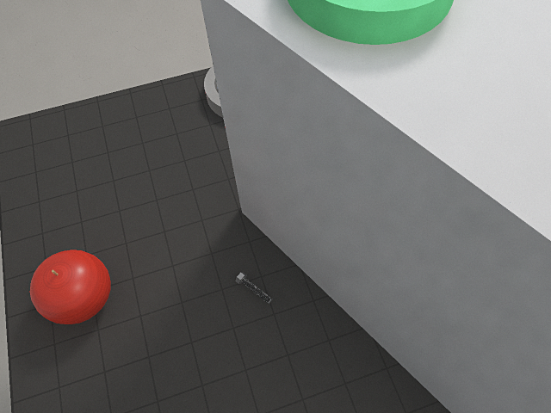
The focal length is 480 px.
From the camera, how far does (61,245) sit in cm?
59.9

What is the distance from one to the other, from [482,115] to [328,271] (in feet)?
0.902

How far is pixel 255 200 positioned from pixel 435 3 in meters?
0.307

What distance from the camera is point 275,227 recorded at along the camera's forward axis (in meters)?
0.545

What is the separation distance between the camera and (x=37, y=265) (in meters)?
0.588

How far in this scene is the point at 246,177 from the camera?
1.676 ft

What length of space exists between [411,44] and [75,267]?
399 mm

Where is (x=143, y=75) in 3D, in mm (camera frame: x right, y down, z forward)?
(-440, -437, 1612)

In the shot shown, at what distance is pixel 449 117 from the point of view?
0.859 feet

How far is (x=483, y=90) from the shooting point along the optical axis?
270 mm

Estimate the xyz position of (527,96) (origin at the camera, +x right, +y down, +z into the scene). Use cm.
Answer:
(14.2, -6.2, 26.7)

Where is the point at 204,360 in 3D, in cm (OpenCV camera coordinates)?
(-7.7, 16.8, 52.7)

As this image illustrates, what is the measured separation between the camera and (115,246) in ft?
1.957

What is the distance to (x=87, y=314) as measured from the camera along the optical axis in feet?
1.692

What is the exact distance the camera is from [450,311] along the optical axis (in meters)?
0.349

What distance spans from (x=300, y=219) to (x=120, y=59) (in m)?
1.400

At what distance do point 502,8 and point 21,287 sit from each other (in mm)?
566

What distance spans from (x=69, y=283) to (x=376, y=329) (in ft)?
1.057
